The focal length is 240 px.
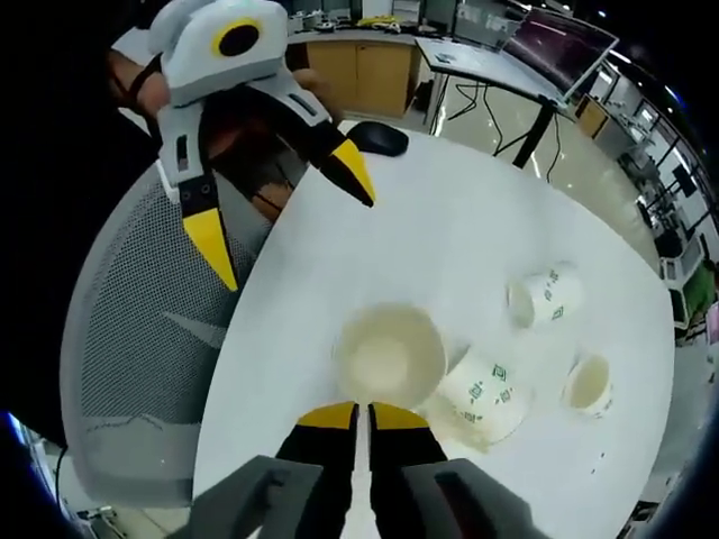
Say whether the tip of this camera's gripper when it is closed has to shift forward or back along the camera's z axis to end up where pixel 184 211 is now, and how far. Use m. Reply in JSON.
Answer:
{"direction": "back", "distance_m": 0.035}

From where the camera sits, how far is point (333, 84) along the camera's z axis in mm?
1270

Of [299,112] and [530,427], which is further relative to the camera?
[530,427]

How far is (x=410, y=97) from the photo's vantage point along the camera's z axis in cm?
135.6

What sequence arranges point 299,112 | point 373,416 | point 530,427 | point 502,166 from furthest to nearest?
point 502,166 > point 530,427 > point 299,112 > point 373,416

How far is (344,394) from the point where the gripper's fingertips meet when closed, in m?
0.106

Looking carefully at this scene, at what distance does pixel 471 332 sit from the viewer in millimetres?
234

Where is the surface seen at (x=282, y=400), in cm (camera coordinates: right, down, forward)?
(-8.0, 11.6, 21.2)

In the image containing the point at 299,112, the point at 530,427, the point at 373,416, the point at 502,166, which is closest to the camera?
the point at 373,416

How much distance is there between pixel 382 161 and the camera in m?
0.318

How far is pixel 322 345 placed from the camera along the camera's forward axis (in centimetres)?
23.2

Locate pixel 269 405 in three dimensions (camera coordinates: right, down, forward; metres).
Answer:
(-0.096, 0.124, 0.210)

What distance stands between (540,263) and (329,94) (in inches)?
74.61

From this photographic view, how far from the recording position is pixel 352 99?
1.368 metres

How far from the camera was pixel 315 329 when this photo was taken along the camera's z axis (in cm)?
23.7

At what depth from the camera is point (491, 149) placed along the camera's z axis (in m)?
1.406

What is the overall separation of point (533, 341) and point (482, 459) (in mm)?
152

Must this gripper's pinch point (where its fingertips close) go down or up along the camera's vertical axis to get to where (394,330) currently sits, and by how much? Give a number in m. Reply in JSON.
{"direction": "up", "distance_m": 0.026}

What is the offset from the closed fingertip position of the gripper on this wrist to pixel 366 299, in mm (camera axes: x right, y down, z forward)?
(-5, -43, 120)

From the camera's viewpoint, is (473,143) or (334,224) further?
(473,143)

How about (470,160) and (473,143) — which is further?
(473,143)

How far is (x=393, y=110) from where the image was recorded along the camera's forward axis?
1375 millimetres

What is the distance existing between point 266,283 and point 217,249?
0.156 metres

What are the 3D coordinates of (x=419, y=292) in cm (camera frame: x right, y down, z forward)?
(6.3, 0.6, 25.0)

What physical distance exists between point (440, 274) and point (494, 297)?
0.239ft

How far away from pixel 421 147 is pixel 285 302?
31.9 centimetres

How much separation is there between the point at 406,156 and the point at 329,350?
30.1 centimetres
